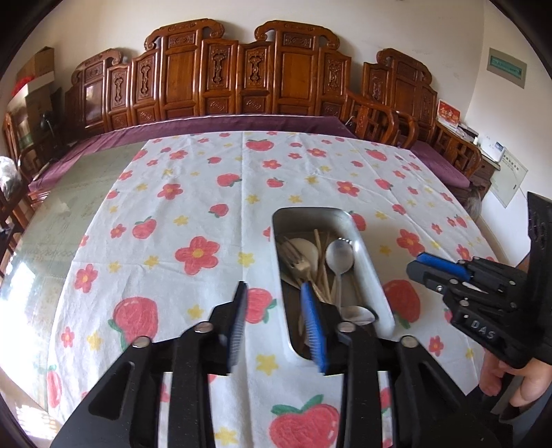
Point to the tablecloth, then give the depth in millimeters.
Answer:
(193, 207), 370 millimeters

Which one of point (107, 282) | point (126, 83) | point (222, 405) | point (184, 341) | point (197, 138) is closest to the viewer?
point (184, 341)

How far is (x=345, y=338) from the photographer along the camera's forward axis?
0.242 ft

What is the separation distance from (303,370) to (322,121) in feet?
4.014

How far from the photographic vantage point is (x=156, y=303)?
24.3 cm

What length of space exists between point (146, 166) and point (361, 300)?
0.573m

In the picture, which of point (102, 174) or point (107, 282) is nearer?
point (107, 282)

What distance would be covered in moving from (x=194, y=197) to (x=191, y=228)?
0.275 feet

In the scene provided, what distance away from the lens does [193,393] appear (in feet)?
0.154

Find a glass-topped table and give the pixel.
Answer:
(52, 221)

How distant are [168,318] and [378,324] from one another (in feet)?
0.870

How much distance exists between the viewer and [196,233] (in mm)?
329

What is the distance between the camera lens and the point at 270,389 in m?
0.189

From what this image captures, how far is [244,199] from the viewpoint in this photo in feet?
1.294

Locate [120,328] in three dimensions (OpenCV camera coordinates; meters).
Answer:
(-0.208, 0.126, 0.207)

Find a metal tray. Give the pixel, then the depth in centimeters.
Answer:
(371, 276), 24.8 centimeters

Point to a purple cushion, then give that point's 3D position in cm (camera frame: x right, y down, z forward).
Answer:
[242,124], at (-17.0, -55.7, 96.3)

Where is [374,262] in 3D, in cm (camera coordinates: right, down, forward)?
(16.1, 4.6, 31.8)

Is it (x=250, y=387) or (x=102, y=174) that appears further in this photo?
(x=102, y=174)

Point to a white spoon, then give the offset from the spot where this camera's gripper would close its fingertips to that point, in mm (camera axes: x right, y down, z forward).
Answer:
[307,250], offset (45, -12, 167)

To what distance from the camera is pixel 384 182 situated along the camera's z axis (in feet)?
1.629

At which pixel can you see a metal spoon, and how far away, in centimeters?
(340, 257), 29.1 centimeters

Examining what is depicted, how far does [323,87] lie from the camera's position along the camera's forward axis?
3.473 feet
